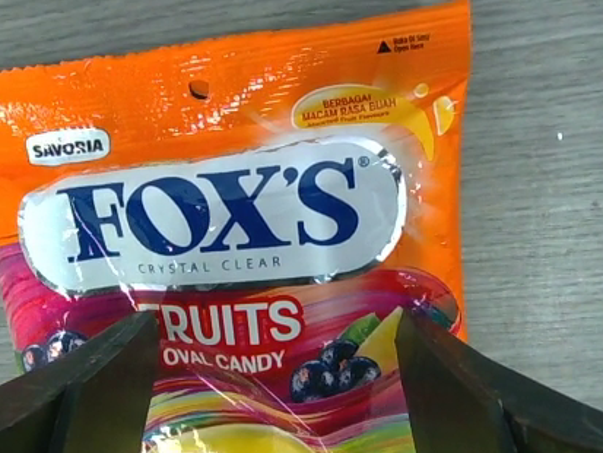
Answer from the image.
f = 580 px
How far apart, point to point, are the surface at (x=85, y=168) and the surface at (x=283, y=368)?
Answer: 2.7 inches
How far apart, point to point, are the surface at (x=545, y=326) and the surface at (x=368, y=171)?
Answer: 3.0 inches
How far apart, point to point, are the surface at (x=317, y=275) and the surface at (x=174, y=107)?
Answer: 2.0 inches
